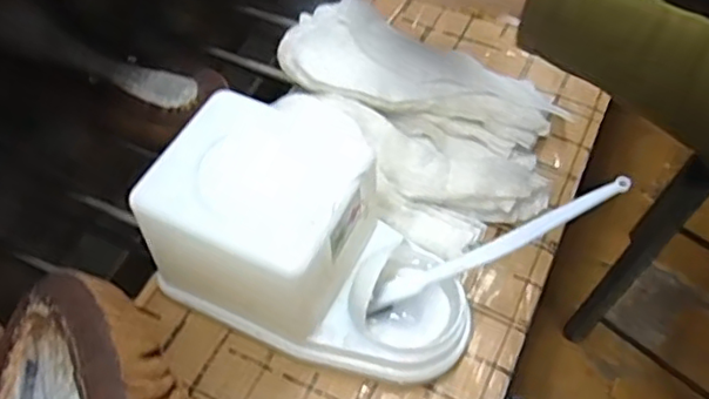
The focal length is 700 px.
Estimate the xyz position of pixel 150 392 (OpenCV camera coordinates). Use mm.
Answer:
(-83, 78, 284)

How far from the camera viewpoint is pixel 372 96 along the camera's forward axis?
492 millimetres

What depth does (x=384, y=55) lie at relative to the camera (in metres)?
0.506

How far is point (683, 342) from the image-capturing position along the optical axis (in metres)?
1.298

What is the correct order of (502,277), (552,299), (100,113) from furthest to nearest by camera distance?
1. (552,299)
2. (100,113)
3. (502,277)

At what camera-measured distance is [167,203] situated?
1.213 feet

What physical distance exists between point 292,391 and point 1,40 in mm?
379

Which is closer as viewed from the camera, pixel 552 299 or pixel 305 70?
pixel 305 70

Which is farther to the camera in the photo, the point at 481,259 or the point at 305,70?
the point at 305,70

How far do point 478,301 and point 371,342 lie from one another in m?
0.091

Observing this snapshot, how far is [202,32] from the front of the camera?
27.15 inches

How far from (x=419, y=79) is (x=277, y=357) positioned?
0.716 ft

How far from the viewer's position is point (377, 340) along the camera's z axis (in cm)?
40.1

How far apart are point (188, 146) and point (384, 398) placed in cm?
18.6

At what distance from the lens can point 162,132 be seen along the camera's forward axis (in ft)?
1.802

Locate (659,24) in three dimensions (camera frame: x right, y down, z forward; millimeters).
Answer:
(177, -102, 406)

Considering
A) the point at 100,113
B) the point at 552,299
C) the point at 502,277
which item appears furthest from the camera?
the point at 552,299

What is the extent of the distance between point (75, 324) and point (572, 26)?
12.54 inches

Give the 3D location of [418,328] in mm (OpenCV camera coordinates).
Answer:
(38, 77, 419)

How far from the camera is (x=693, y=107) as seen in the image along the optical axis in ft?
1.352

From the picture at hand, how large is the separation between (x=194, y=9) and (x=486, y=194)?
0.380m

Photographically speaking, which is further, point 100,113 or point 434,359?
point 100,113

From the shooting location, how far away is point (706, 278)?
53.11 inches
